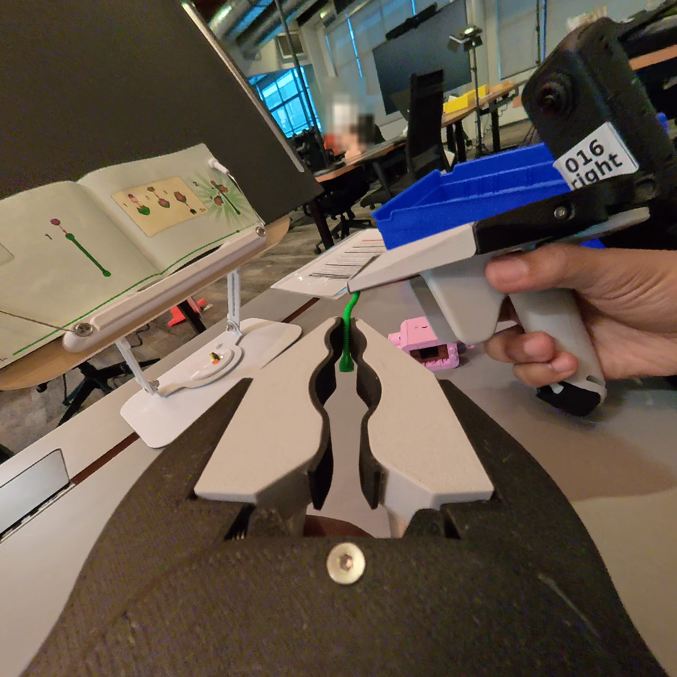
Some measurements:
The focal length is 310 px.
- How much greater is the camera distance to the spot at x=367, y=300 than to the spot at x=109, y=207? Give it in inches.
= 6.3
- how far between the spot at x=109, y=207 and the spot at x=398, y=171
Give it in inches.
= 104.9
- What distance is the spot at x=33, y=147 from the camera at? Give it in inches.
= 10.7
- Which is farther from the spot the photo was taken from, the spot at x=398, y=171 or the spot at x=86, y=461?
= spot at x=398, y=171
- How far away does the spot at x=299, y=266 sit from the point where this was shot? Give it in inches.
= 122.4
